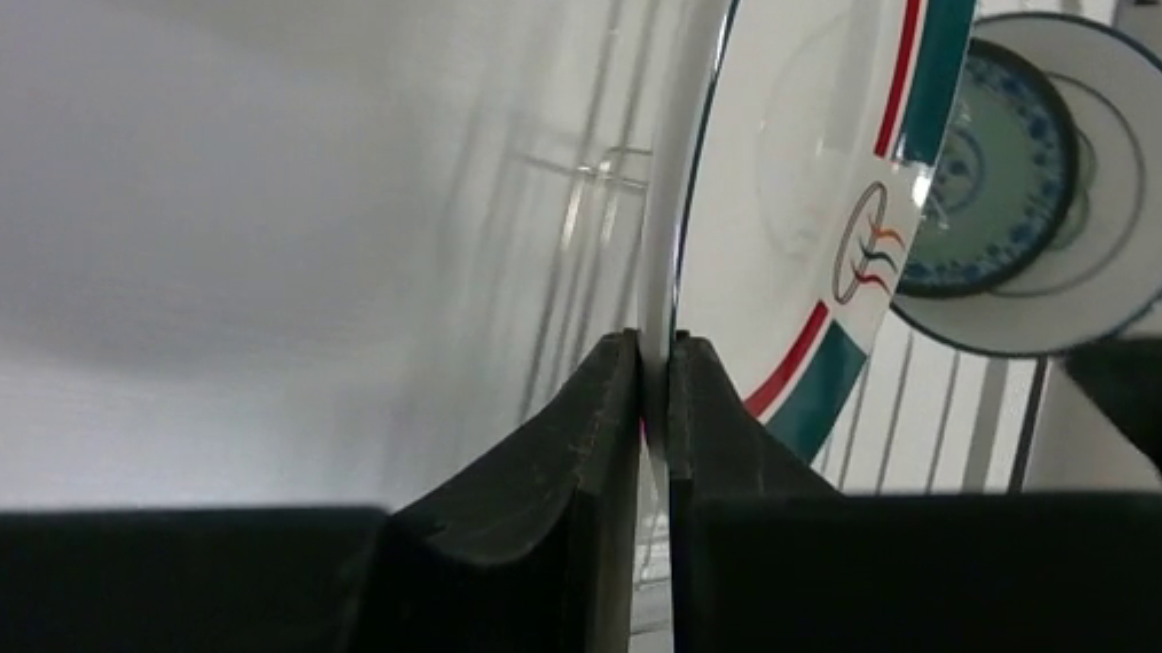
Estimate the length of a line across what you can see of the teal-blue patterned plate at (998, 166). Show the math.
True size: about 12.9 cm
Opposite edges: (972, 293), (1038, 69)
Size in the image = sqrt((1038 - 972)^2 + (293 - 69)^2) = 234 px
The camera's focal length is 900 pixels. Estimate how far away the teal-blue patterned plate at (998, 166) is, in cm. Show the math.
Depth = focal length * true size / size in the image = 900 * 12.9 / 234 = 49.6 cm
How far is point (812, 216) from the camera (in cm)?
22.9
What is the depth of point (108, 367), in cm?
27.2
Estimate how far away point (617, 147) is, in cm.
42.2
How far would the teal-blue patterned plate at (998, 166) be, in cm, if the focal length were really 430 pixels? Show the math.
Depth = focal length * true size / size in the image = 430 * 12.9 / 234 = 23.7 cm
